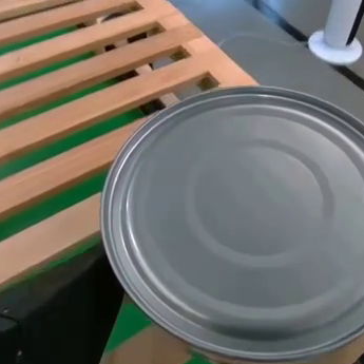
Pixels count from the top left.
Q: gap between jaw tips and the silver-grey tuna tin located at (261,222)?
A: 0.9 in
